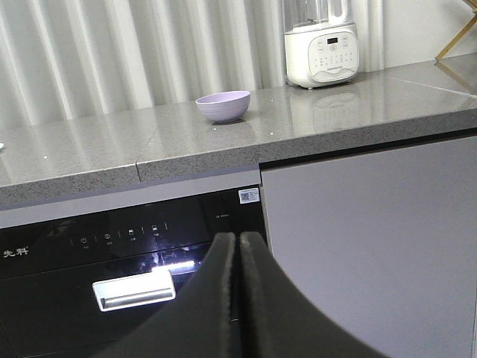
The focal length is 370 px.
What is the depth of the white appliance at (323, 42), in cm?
109.5
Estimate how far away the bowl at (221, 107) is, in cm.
86.6
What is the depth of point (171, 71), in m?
1.29
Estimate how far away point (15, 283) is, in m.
0.78
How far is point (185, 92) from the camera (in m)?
1.31
